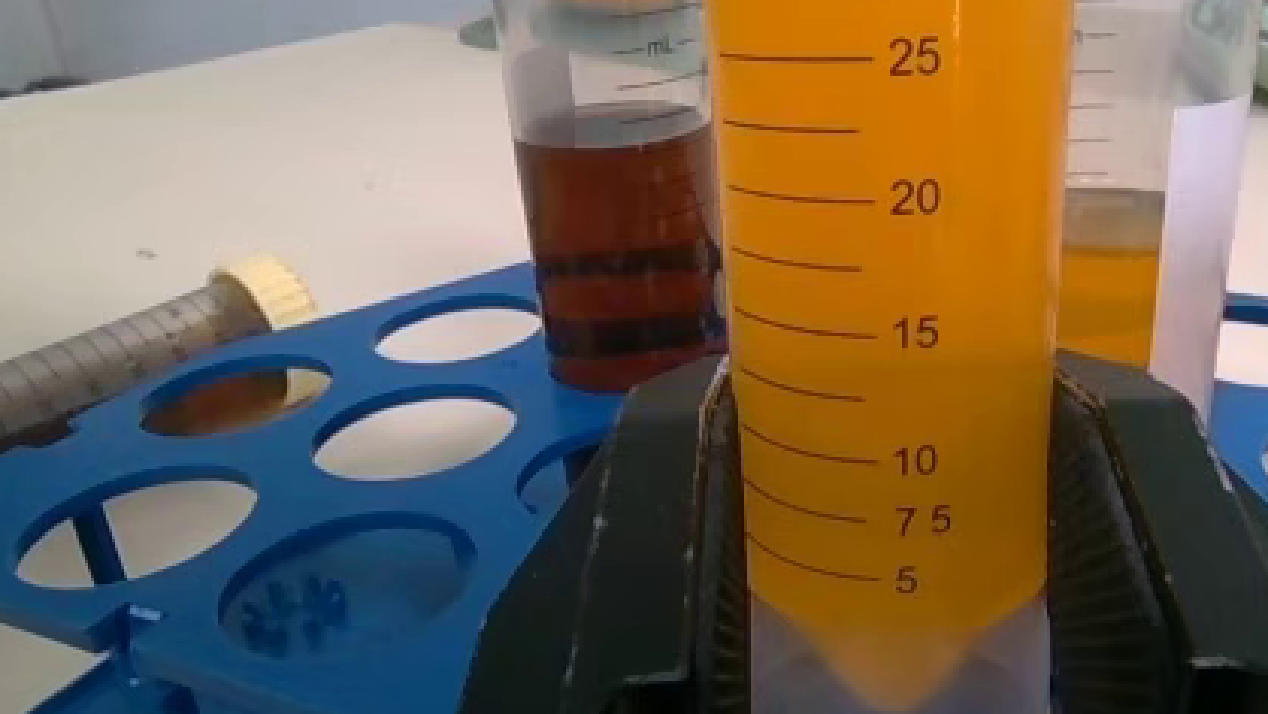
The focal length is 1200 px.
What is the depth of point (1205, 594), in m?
0.068
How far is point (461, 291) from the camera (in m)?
0.214
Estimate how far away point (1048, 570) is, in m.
0.100
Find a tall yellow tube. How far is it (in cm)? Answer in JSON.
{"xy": [882, 113], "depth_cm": 8.2}
